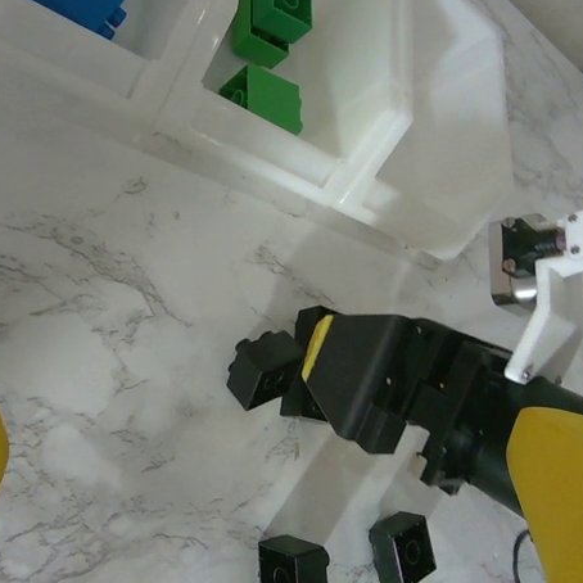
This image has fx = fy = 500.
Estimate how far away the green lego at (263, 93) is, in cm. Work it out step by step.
Physical span ≈ 4.4 cm
Endpoints: (232, 78), (299, 111)
Apparent span = √((299 − 232)² + (111 − 78)²) = 75 px
Depth = focal length × physical span / apparent span = 500 × 4.4 / 75 = 29.3 cm
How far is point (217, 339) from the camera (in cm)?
27.5
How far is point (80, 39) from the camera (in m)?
0.21
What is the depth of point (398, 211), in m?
0.33
